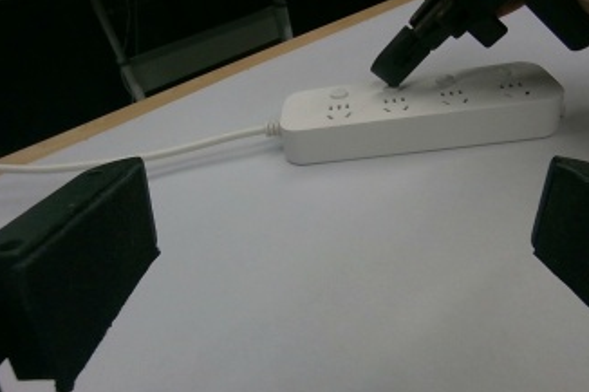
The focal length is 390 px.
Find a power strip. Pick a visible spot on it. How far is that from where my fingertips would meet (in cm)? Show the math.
Where the fingertips would meet: pixel (349, 195), depth ~ 11.2 cm
Power strip: pixel (490, 103), depth ~ 27.3 cm
Ahead = object depth - fingertip depth = 27.3 - 11.2 = 16.1 cm
Right of the fingertips ~ 11.3 cm
Down from the fingertips ~ -6.1 cm
Total distance = sqrt(ahead**2 + right**2 + down**2) = sqrt(16.1**2 + 11.3**2 + (-6.1)**2) = 20.6 cm
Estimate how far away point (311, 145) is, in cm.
29.6
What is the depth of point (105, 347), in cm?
20.6
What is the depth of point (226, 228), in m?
0.265
